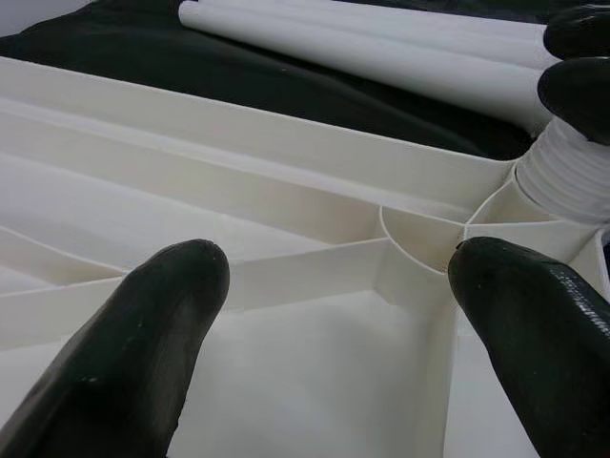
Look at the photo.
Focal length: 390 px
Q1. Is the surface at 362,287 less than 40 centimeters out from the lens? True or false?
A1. True.

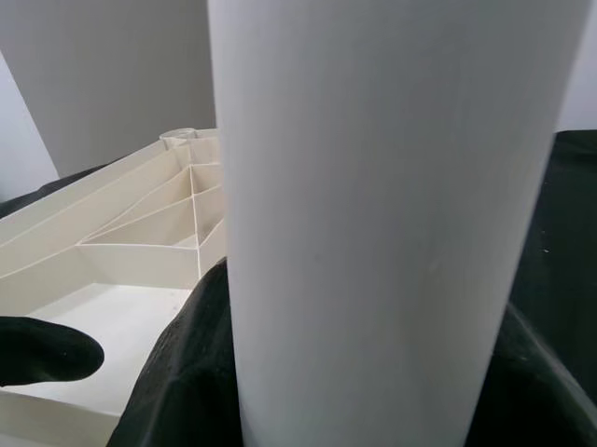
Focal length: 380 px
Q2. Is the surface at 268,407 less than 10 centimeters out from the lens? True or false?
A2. True.

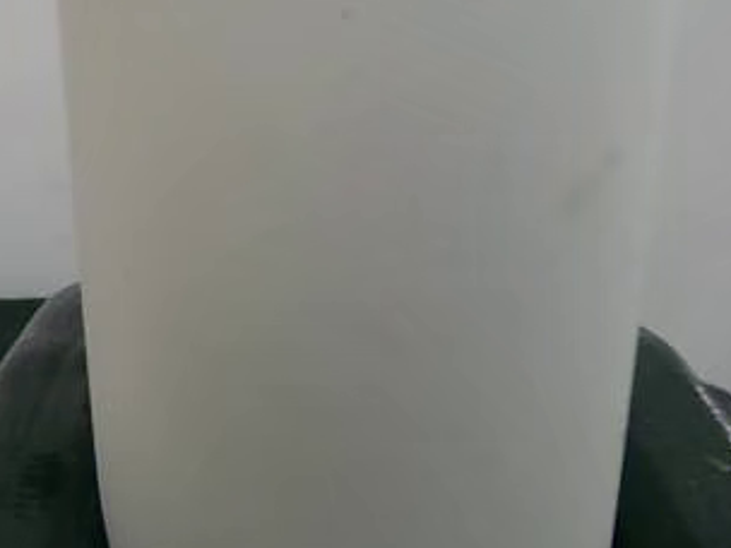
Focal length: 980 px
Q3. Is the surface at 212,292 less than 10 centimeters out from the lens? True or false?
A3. True.

